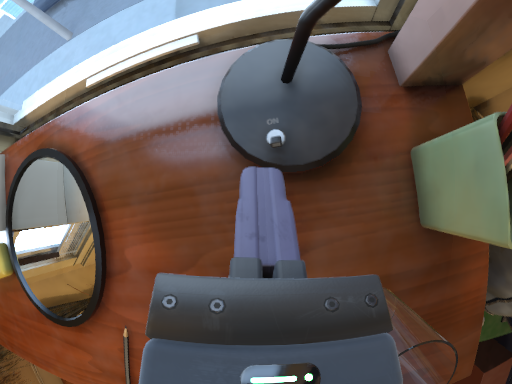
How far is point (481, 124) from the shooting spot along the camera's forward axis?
0.387 ft

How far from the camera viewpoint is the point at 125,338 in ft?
0.931

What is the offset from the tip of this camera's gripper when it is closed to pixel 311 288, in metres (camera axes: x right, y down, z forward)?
(0.013, 0.034, -0.063)

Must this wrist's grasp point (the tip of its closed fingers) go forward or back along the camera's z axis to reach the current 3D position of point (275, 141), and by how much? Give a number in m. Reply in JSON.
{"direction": "forward", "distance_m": 0.082}

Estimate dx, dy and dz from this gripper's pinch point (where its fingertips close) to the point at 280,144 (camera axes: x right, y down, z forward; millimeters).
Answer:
(18, -34, 82)

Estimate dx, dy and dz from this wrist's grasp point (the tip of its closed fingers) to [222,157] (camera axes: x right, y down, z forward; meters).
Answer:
(-0.039, -0.031, 0.143)

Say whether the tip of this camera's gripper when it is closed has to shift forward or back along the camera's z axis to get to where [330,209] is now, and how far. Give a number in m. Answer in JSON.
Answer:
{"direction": "forward", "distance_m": 0.125}

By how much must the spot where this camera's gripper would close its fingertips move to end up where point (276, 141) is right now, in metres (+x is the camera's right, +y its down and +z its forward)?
(0.015, -0.037, 0.082)

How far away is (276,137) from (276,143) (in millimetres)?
15

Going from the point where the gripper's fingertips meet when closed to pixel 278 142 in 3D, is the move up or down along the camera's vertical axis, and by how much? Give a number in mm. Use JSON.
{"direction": "up", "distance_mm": 36}

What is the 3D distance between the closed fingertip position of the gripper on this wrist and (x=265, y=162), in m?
0.111

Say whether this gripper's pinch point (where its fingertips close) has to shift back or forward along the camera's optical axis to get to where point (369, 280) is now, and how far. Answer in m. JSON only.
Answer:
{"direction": "back", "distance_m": 0.060}

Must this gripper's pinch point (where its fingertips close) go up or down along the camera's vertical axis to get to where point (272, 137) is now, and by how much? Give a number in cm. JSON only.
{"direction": "up", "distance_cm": 4.4}

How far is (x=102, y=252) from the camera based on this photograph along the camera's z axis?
0.931 feet

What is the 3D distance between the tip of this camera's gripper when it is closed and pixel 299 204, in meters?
0.138

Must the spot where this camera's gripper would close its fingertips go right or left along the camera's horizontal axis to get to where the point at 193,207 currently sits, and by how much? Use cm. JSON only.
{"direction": "left", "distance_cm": 7.2}

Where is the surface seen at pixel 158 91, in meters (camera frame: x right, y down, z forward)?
(-0.123, -0.127, 0.287)

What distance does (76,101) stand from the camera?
434 millimetres
